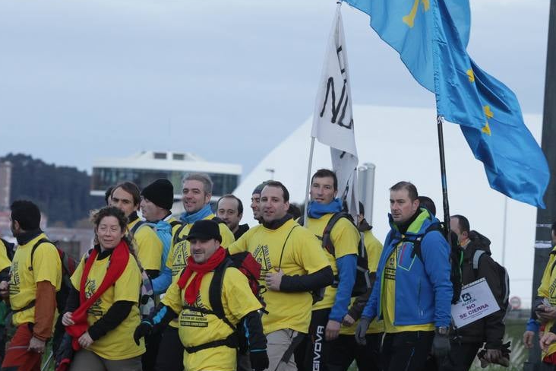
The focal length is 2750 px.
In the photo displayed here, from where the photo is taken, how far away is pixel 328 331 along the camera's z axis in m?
19.2

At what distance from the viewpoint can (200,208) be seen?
1983 centimetres

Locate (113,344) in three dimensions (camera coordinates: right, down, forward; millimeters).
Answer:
(-999, 967, 16701)

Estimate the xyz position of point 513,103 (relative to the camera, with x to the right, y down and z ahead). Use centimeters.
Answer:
(194, -67, 2258)

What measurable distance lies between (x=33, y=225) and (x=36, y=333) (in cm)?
164

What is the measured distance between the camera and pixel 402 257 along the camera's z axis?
19.1 m

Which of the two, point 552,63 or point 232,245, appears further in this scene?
point 552,63

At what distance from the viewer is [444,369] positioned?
2047cm

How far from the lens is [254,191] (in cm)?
2115

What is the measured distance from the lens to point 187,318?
16322 millimetres

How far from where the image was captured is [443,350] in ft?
61.0

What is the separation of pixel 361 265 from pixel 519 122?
271 centimetres

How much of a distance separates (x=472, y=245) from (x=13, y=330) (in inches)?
344

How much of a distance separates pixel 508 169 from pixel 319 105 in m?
1.60

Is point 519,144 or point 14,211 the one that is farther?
point 519,144

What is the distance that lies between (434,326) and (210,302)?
10.3ft

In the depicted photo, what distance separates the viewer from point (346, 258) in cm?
1943

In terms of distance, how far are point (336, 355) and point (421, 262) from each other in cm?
204

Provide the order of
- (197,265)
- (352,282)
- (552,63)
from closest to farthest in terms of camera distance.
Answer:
(197,265) < (352,282) < (552,63)

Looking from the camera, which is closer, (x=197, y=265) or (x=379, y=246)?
(x=197, y=265)

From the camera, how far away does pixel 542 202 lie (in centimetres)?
2203

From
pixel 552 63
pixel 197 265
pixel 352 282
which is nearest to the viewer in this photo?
pixel 197 265

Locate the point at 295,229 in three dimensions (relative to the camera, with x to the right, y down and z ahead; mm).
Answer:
(119, 296, 18312)
